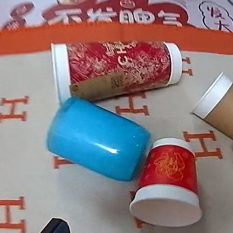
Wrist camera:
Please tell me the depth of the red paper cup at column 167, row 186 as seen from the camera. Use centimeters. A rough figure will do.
That's 22 cm.
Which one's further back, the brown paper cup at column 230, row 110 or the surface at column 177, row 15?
It would be the surface at column 177, row 15.
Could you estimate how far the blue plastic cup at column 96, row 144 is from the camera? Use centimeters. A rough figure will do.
Close to 26 cm.
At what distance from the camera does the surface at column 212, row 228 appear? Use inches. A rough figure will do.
Close to 10 in.
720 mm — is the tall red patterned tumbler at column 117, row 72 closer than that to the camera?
yes
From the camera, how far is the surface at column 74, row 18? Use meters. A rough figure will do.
Approximately 0.48 m.
